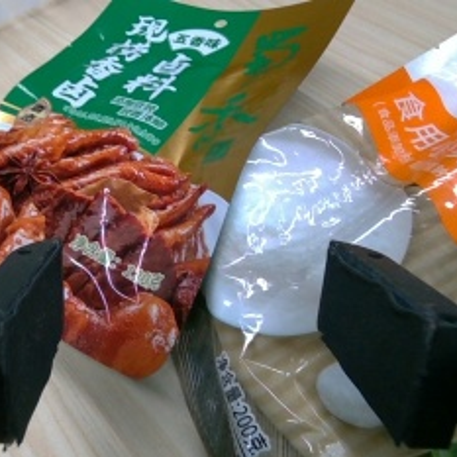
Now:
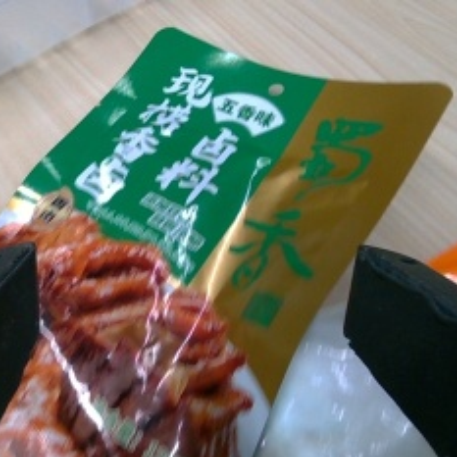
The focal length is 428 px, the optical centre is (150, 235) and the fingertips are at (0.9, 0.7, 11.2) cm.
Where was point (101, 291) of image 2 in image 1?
[78, 163]
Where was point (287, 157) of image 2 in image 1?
[233, 64]
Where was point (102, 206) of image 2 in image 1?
[77, 109]
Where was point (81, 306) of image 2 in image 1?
[61, 175]
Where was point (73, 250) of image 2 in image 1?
[52, 139]
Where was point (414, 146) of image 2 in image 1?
[329, 34]
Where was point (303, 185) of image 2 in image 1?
[247, 77]
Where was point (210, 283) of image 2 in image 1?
[174, 152]
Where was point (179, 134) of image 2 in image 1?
[141, 60]
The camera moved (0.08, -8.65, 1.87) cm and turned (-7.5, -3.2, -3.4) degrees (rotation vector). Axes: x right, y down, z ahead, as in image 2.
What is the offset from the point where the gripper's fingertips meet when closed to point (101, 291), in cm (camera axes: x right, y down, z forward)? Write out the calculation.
Same point in image 1: (78, 163)
Lens distortion: small
Corrected for the turn = (78, 163) rotated by (7.5, 3.2, 3.4) degrees = (107, 101)
Shift in y = 101 − 291 = -190 px
Pixels from centre = 101 − 235 = -134 px
Depth = (focal length × move down − pixels from centre × move ahead) ÷ shift = (428 × (-8.65) − (-134) × 1.87) ÷ (-190) = (-3702.2 − (-250.58)) ÷ (-190) = -3451.62 ÷ (-190) = 18.2 cm
Right of the camera = (x − centre x) × depth ÷ focal length = (101 − 150) × 18.2 ÷ 428 = -2.1 cm
Down from the camera = (y − centre y) × depth ÷ focal length = (291 − 235) × 18.2 ÷ 428 = 2.4 cm
From the fingertips = (right, down, depth) − fingertips = (-2.1, 2.4, 18.2) − (0.9, 0.7, 11.2) = (-3.0, 1.7, 7.0) cm
Would the fingertips close on that exact spot? no
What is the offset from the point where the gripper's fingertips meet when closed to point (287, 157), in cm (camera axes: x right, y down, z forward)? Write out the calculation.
Same point in image 1: (233, 64)
Lens distortion: small
Corrected for the turn = (233, 64) rotated by (7.5, 3.2, 3.4) degrees = (277, -1)
Shift in y = -1 − 157 = -158 px
Pixels from centre = -1 − 235 = -236 px
Depth = (focal length × move down − pixels from centre × move ahead) ÷ shift = (428 × (-8.65) − (-236) × 1.87) ÷ (-158) = (-3702.2 − (-441.32)) ÷ (-158) = -3260.88 ÷ (-158) = 20.6 cm
Right of the camera = (x − centre x) × depth ÷ focal length = (287 − 150) × 20.6 ÷ 428 = 6.6 cm
Down from the camera = (y − centre y) × depth ÷ focal length = (157 − 235) × 20.6 ÷ 428 = -3.8 cm
From the fingertips = (right, down, depth) − fingertips = (6.6, -3.8, 20.6) − (0.9, 0.7, 11.2) = (5.7, -4.5, 9.4) cm
Would the fingertips close on that exact spot? no
